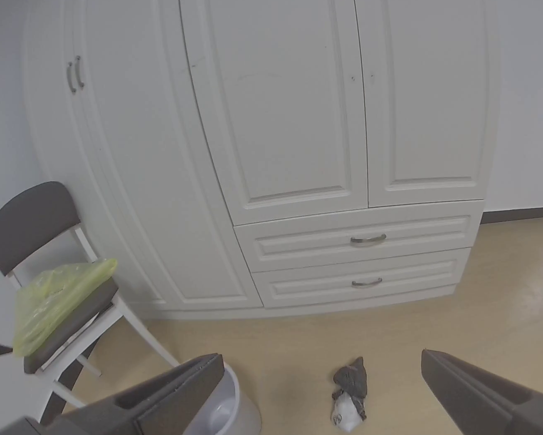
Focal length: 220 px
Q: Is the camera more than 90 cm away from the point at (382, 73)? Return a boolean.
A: False
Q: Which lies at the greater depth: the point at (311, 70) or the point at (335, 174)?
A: The point at (335, 174)
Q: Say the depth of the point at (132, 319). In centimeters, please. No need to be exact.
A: 57 cm
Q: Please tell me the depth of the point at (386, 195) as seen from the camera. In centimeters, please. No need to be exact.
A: 54 cm
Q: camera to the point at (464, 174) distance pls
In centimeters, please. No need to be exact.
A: 46 cm
